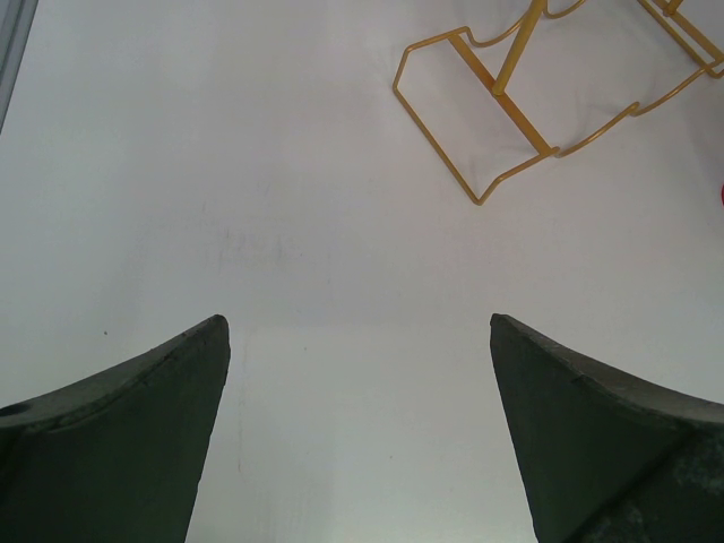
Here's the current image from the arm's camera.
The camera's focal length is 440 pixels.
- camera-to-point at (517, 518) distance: 322 millimetres
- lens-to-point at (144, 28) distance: 440 millimetres
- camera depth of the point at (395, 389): 345 millimetres
